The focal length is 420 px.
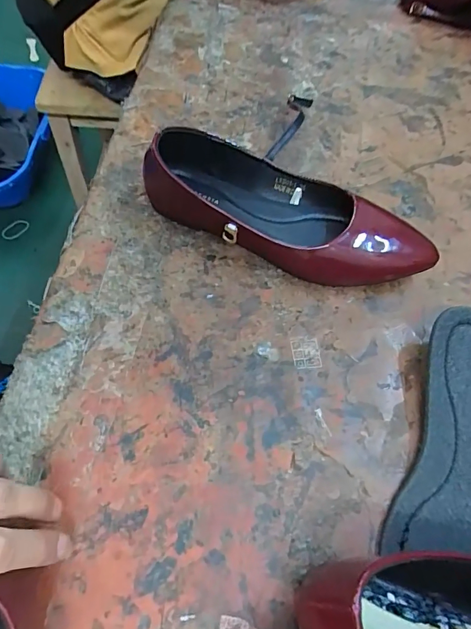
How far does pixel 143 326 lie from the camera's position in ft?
1.031

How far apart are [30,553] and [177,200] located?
25.8cm

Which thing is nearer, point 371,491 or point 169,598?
point 169,598

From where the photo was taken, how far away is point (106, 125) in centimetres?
79.5

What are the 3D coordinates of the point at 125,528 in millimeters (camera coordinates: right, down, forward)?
(-67, 130, 252)

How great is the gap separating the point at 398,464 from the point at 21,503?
0.225m

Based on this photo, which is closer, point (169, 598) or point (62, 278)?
point (169, 598)

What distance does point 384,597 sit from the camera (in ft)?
0.755

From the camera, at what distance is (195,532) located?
25.2 cm

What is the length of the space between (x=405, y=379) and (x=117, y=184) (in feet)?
0.952

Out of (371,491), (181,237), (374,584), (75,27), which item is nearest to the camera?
(374,584)

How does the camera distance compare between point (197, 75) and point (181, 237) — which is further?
point (197, 75)

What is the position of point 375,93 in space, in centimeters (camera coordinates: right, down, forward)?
(15.5, -24.4, 45.9)

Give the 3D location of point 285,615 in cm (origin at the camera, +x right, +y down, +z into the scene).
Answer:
(2.8, 17.0, 23.6)

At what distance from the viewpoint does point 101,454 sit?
271mm

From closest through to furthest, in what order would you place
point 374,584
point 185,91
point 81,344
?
point 374,584, point 81,344, point 185,91

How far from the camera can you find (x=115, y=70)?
653mm

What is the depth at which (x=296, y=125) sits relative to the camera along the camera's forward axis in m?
0.359

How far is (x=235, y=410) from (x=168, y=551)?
93 mm

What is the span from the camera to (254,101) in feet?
1.450

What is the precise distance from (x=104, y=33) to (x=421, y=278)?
1.947 ft

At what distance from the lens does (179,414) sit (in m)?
0.285

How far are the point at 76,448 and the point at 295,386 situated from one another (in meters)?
0.152
